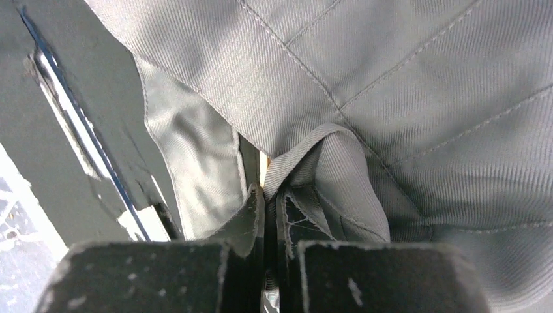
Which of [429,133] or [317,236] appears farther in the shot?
[429,133]

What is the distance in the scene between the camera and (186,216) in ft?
0.535

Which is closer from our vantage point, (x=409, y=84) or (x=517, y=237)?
(x=517, y=237)

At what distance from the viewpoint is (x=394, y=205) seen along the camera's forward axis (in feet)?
0.449

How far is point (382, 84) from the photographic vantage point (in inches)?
4.86

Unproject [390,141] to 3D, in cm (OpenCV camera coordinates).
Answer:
(5.4, -0.7, 13.1)

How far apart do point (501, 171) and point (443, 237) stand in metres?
0.037

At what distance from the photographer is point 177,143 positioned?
14.8 centimetres

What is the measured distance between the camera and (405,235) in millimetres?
135

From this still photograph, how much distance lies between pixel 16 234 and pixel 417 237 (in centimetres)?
23.7

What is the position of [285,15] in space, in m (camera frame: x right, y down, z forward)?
(0.005, -0.059, 0.117)

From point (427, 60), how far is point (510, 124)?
3.9cm

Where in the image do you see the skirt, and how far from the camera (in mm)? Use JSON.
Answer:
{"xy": [404, 98], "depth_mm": 122}

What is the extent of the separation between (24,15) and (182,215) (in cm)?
12.9

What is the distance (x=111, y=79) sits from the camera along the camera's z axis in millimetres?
146

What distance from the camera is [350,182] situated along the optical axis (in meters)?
0.126

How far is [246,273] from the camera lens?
1.86 inches

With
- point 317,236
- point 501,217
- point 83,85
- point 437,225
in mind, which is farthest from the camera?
point 83,85
